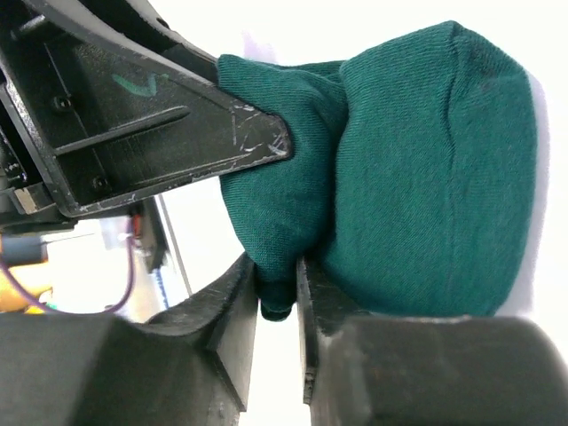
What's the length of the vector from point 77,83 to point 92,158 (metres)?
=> 0.027 m
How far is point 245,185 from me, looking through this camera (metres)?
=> 0.121 m
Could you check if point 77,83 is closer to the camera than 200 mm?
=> yes
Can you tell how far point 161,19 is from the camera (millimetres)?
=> 154 mm
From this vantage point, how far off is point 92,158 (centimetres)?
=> 13.1 cm
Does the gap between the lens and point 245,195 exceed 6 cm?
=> yes
